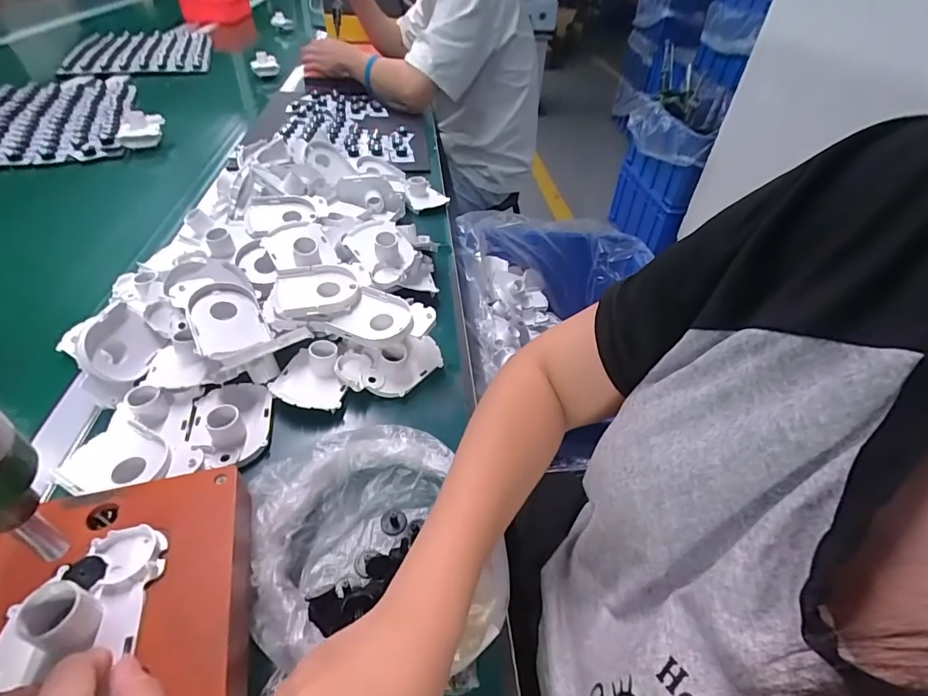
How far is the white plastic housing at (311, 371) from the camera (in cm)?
45.4
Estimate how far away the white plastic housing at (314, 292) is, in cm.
48.9
